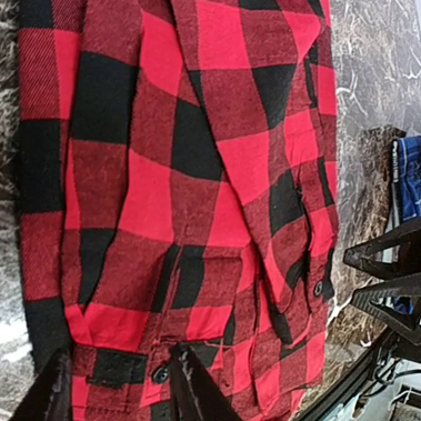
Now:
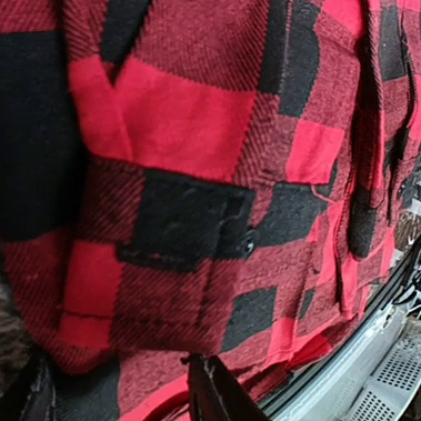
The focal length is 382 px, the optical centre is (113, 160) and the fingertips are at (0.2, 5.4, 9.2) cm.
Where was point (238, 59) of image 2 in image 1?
[143, 294]
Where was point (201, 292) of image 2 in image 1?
[125, 397]
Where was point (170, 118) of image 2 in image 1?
[109, 325]
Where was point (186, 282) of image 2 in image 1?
[117, 393]
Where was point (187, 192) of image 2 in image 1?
[115, 356]
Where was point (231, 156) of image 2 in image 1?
[136, 341]
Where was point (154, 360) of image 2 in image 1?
out of view
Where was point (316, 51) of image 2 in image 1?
[201, 271]
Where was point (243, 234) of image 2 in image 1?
[145, 372]
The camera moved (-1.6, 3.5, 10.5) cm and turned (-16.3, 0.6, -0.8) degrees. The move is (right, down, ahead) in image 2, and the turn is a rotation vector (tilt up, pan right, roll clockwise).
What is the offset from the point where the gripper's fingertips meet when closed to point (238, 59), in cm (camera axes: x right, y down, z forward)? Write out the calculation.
Match in image 1: (143, 294)
Lens distortion: too large to triangulate
Depth ~ 8.0 cm
Right of the camera ~ 2.8 cm
Down from the camera ~ -2.2 cm
Offset = (right, down, depth) - fingertips = (2.8, -2.2, 8.0) - (0.2, 5.4, 9.2) = (2.6, -7.6, -1.2) cm
Is that point where the fingertips would close? no
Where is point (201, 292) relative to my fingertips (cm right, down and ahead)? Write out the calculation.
Match in image 1: (125, 397)
Lens distortion: large, but it has little effect on this depth
With the camera's turn undone = (125, 397) rotated by (16.3, -0.6, 0.8) degrees = (118, 266)
Parallax in x = 118 - 201 = -83 px
Pixels from centre = 118 - 113 = 5 px
Depth = (focal length * move right - pixels from centre * move ahead) / parallax = (382 * (-1.6) - 5 * 10.5) / (-83) = (-611.2 - 52.5) / (-83) = -663.7 / (-83) = 8.0 cm
Right of the camera ~ 2.0 cm
Down from the camera ~ 2.9 cm
Offset = (right, down, depth) - fingertips = (2.0, 2.9, 8.0) - (0.2, 5.4, 9.2) = (1.8, -2.5, -1.2) cm
Is that point where the fingertips would close? no
